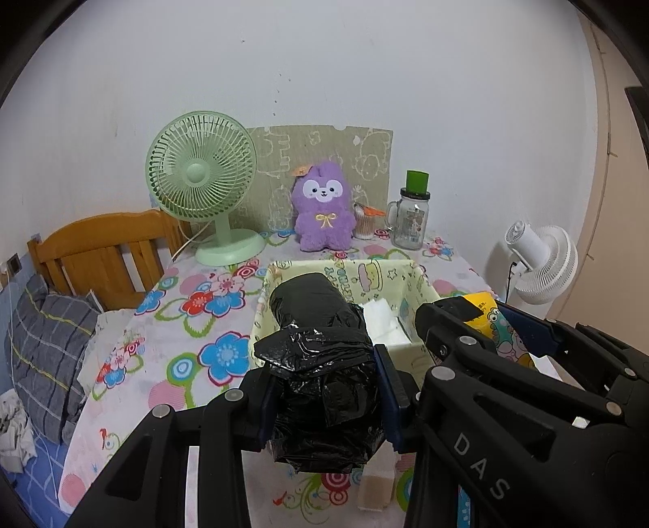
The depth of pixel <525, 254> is 0.589 m.
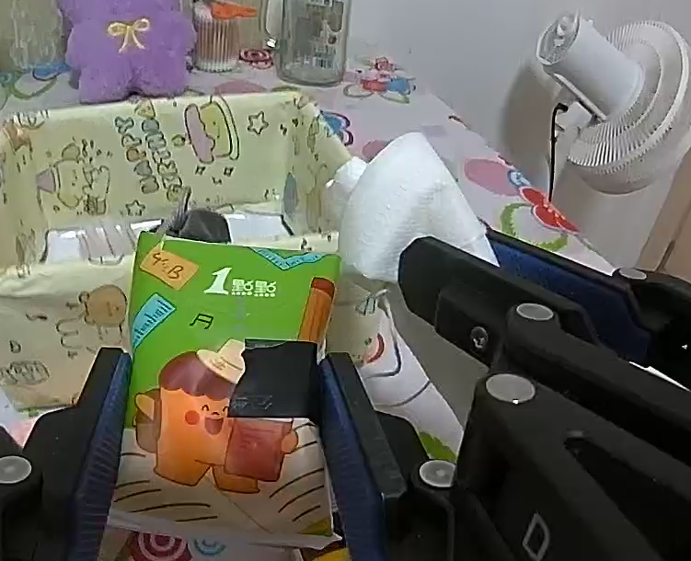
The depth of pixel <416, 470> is 0.080 m.
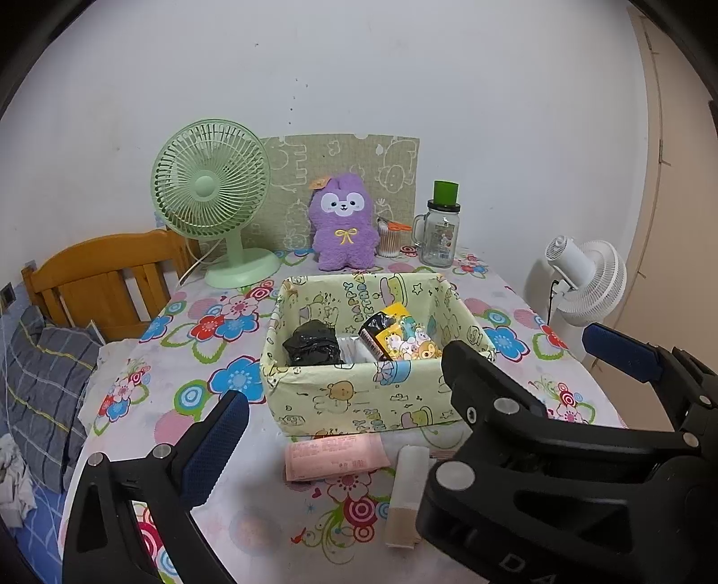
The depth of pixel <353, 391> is 0.206 m.
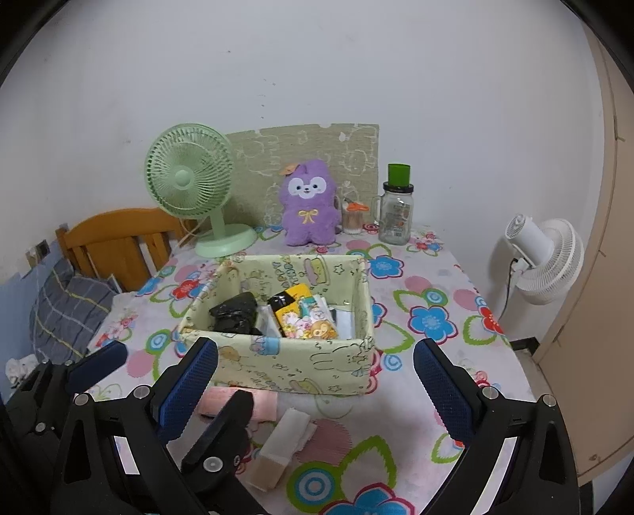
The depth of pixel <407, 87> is 0.466 m.
